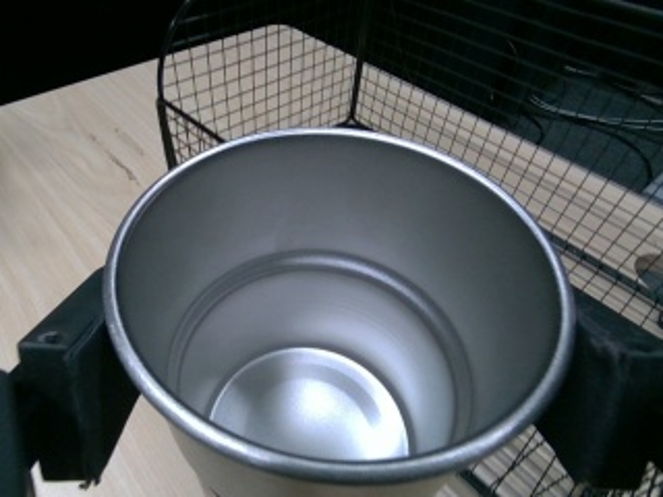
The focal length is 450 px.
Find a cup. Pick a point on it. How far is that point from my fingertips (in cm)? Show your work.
Where the fingertips would meet: pixel (310, 274), depth ≈ 11.2 cm
Cup: pixel (334, 342), depth ≈ 12.5 cm
Ahead = object depth - fingertip depth = 12.5 - 11.2 = 1.3 cm
Right of the fingertips ≈ 0.8 cm
Down from the fingertips ≈ 2.0 cm
Distance = sqrt(ahead^2 + right^2 + down^2) = sqrt(1.3^2 + 0.8^2 + 2.0^2) = 2.5 cm
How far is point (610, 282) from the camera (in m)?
0.323
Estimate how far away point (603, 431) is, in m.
0.061
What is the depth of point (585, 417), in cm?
6.4
